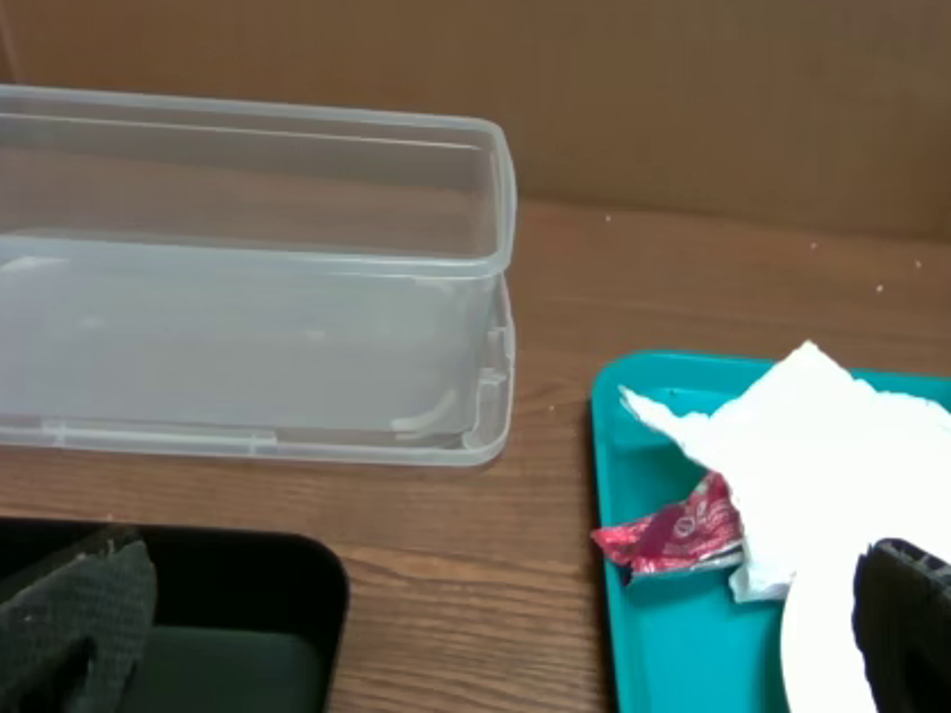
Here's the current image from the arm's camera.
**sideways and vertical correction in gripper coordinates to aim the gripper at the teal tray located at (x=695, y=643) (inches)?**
You'd move 2.7 in right and 6.2 in down.

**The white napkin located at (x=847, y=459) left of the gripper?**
nope

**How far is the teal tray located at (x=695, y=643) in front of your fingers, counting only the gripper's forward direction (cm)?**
Roughly 11.7 cm ahead of the tips.

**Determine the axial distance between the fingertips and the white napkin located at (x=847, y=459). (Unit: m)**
Something like 0.199 m.

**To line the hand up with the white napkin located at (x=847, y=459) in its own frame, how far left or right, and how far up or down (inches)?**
Go 6.0 in right and 5.4 in down.

